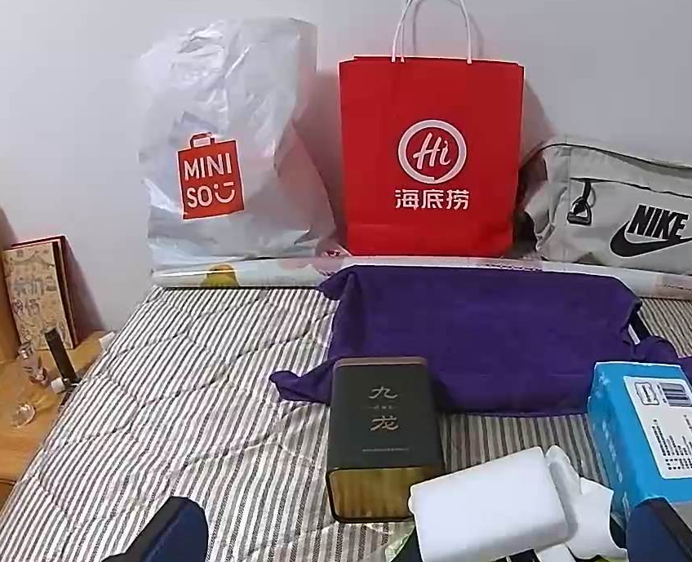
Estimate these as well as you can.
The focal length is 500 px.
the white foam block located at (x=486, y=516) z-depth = 23.5 centimetres.
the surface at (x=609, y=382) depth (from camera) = 36.6 centimetres.
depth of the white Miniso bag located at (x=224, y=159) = 58.9 centimetres.
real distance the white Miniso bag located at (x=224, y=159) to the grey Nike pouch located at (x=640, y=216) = 53.9 centimetres.
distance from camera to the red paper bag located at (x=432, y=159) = 62.4 centimetres.
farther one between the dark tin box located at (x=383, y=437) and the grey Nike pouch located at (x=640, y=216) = The grey Nike pouch.
